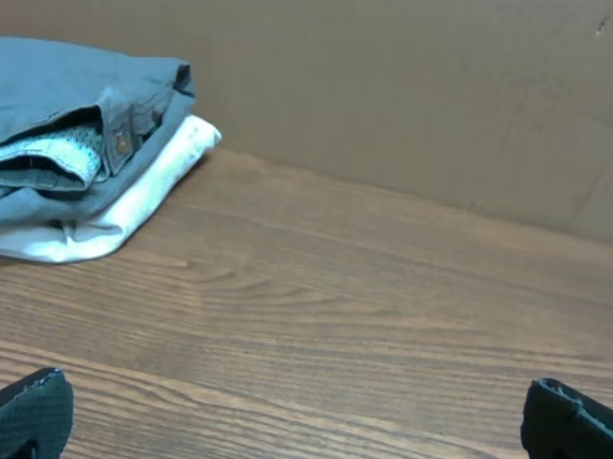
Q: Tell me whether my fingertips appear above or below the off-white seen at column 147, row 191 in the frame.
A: Below
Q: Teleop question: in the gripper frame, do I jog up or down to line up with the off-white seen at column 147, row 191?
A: Down
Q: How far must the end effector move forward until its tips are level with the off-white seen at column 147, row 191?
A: 31.3 cm
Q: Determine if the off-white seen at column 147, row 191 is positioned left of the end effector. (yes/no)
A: Yes
